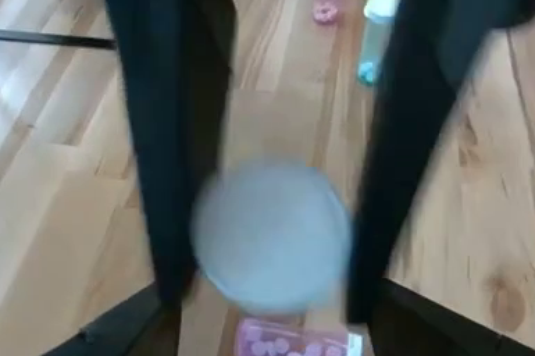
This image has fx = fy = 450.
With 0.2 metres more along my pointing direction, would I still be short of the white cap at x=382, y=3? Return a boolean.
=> true
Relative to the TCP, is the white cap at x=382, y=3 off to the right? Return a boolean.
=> true
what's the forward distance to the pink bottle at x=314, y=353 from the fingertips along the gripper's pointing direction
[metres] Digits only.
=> 0.102
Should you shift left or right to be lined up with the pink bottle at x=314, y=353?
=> right
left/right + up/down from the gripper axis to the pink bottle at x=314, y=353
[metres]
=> right 0.028; down 0.091
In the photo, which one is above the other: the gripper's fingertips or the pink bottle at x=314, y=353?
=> the gripper's fingertips
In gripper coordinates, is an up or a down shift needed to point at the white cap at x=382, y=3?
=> up
